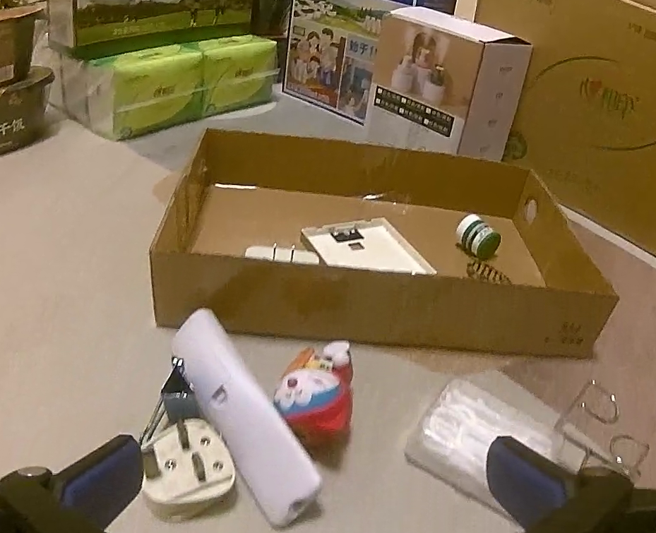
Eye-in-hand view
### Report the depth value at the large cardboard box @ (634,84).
about 49.9 centimetres

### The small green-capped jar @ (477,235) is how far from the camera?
about 46.7 centimetres

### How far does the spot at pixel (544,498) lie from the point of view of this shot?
about 9.5 centimetres

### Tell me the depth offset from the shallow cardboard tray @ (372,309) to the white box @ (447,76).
about 17.9 centimetres

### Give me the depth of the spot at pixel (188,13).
about 63.9 centimetres

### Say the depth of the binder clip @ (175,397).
about 26.6 centimetres

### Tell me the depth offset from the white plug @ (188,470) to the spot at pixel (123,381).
about 6.3 centimetres

